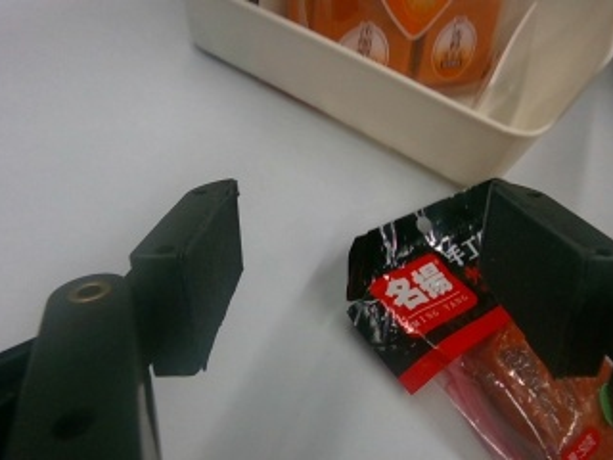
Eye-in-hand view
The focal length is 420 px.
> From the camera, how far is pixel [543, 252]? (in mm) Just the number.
83
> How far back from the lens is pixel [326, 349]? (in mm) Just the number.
172
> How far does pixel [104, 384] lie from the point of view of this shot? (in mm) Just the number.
55
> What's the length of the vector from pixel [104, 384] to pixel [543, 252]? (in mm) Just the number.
81
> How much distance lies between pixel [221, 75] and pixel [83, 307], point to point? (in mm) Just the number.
219
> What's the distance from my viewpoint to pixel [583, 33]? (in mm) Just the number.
240
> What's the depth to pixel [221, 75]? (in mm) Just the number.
260
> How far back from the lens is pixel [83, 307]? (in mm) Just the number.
70
